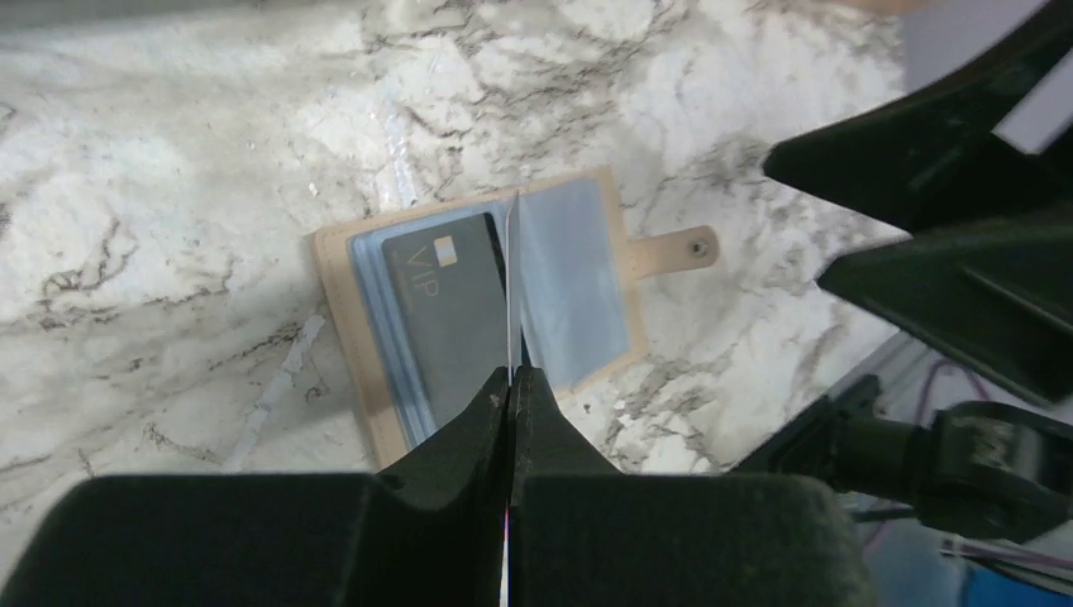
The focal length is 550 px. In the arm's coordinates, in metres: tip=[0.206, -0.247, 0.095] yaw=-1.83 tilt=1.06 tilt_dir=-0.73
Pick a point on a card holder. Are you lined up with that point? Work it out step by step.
Card holder: pixel (545, 226)
Where the gripper would land, going straight down: (394, 361)
Error right in the image ≈ 0.075 m
Error up in the image ≈ 0.058 m
Image right, in the arm's axes = (cos(yaw), sin(yaw)) = (cos(-1.83), sin(-1.83)) = (-0.256, -0.967)
Image up, in the arm's axes = (-sin(yaw), cos(yaw)) = (0.967, -0.256)
Move = error right × image right + error up × image up = 0.075 × (-0.256, -0.967) + 0.058 × (0.967, -0.256) = (0.037, -0.087) m
Target = tip + move = (0.206, -0.247) + (0.037, -0.087) = (0.243, -0.334) m
Distance to move = √(0.037² + (-0.087)²) = 0.095 m
Lined up (within 0.02 m)? 0.095 ≥ 0.02, so no
